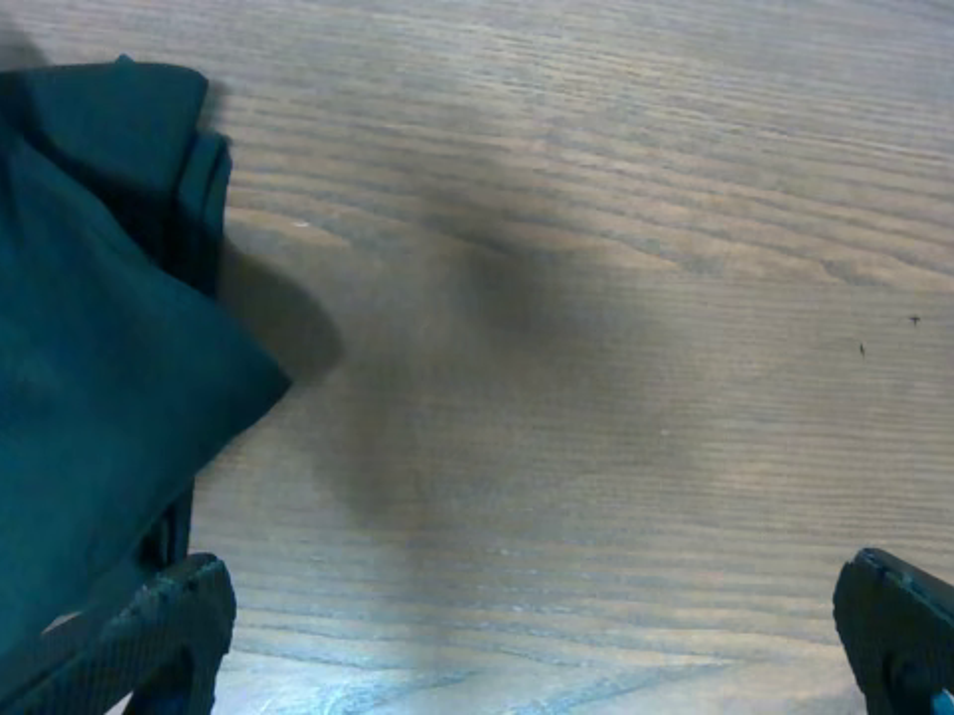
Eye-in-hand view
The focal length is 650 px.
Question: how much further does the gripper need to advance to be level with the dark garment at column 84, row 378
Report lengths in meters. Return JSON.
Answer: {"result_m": 0.092}

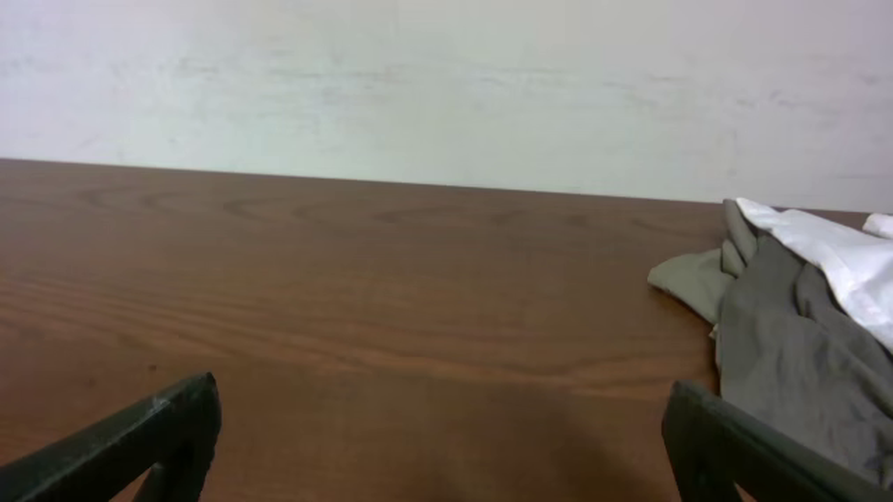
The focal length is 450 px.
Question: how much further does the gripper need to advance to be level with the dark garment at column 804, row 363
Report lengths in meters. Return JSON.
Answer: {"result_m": 0.168}

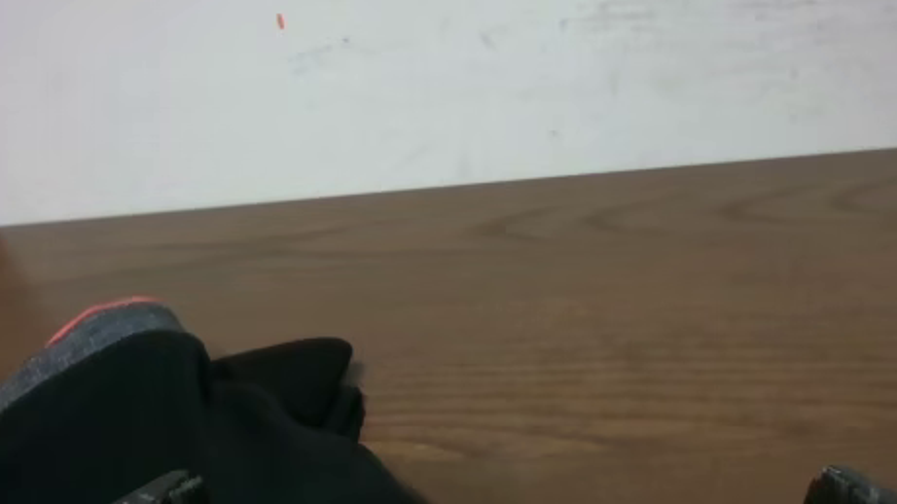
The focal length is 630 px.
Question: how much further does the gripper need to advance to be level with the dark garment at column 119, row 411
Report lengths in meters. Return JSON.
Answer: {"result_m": 0.128}

